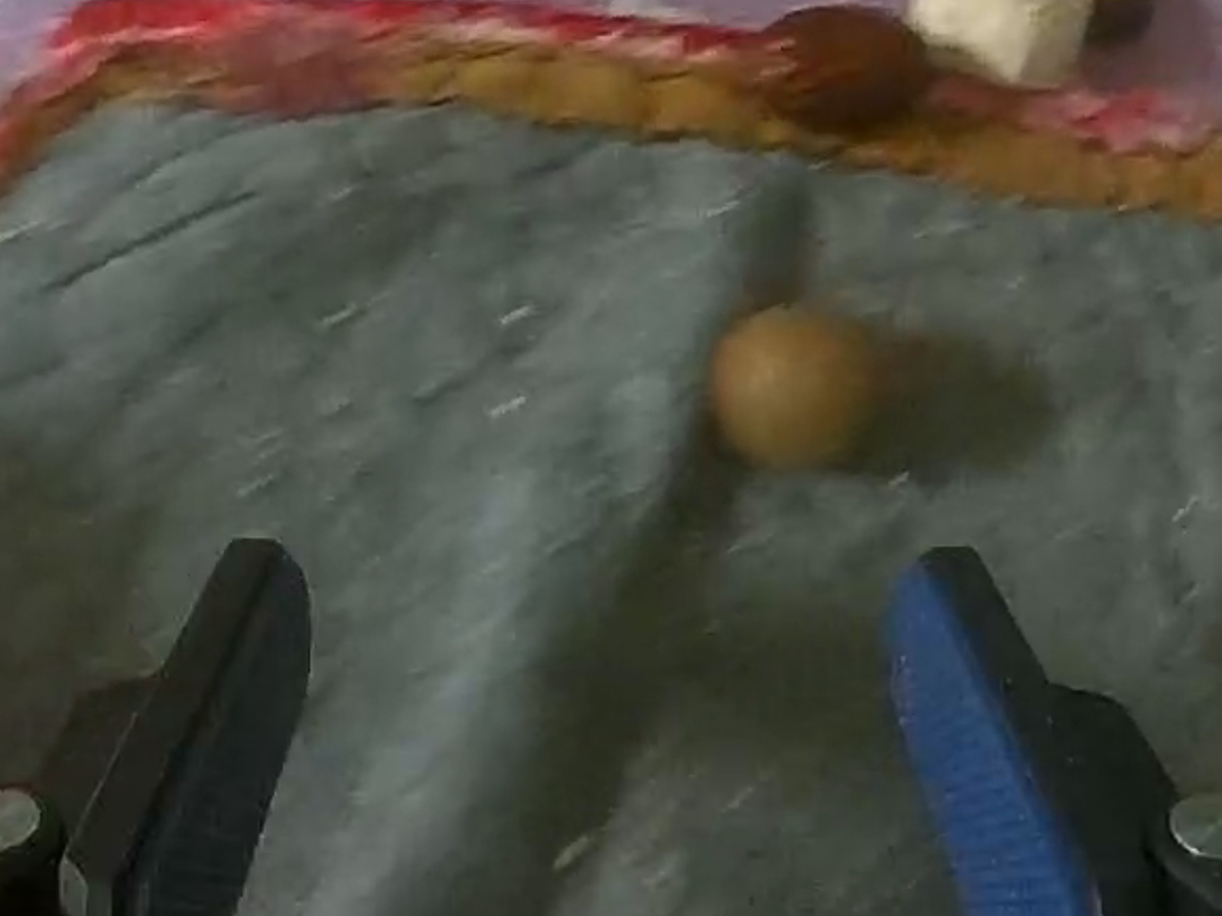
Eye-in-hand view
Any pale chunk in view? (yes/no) yes
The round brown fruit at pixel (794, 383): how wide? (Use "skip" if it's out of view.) approximately 0.8 inches
